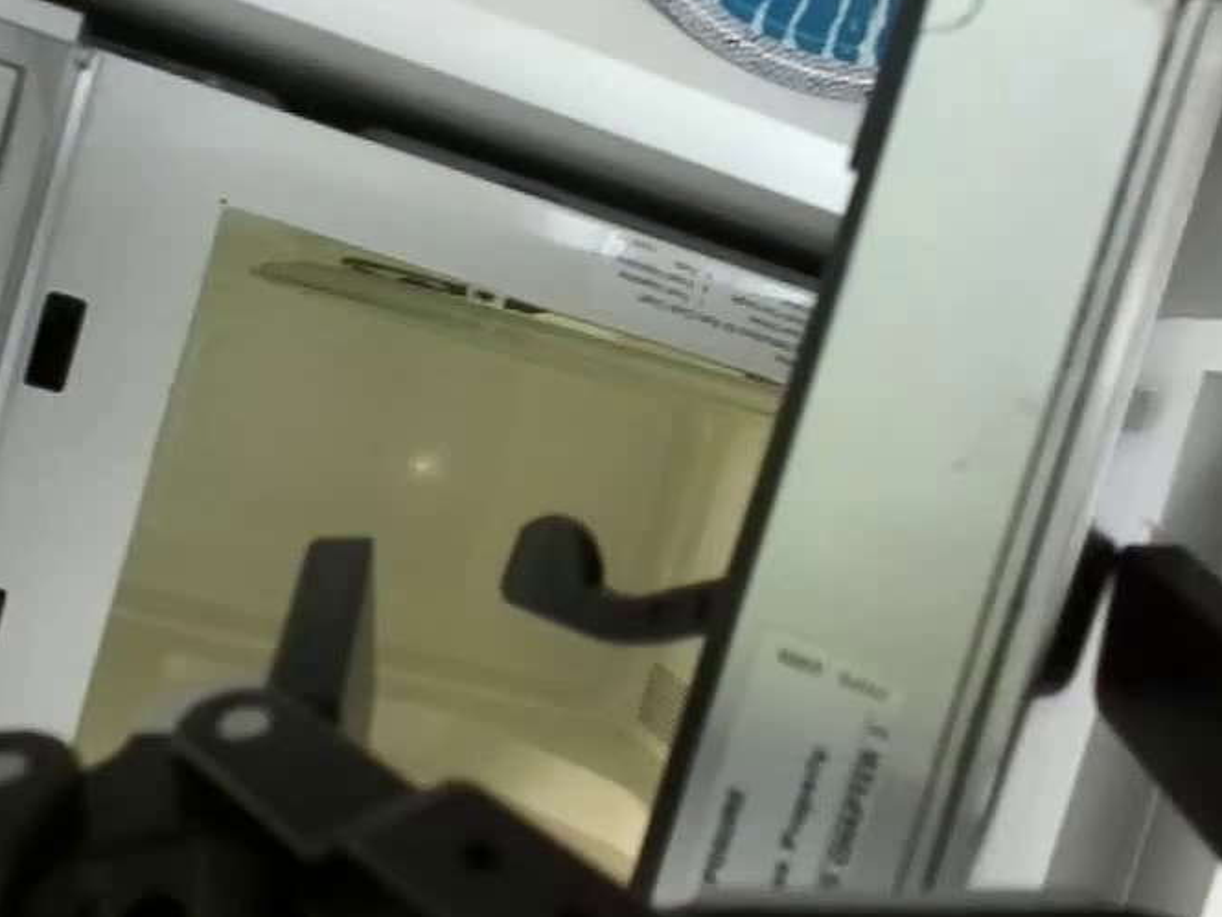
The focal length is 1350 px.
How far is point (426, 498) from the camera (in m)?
0.748
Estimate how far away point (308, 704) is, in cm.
12.6
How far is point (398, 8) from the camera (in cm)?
33.6
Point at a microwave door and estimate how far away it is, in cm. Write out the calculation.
Position in the image: (961, 407)
Opposite edges: (790, 392), (1103, 476)
Span in pixels = √((1103 − 790)² + (476 − 392)²) = 324 px
Physical span ≈ 3.5 cm
Distance = focal length × physical span ÷ span in pixels = 1350 × 3.5 ÷ 324 = 14.6 cm
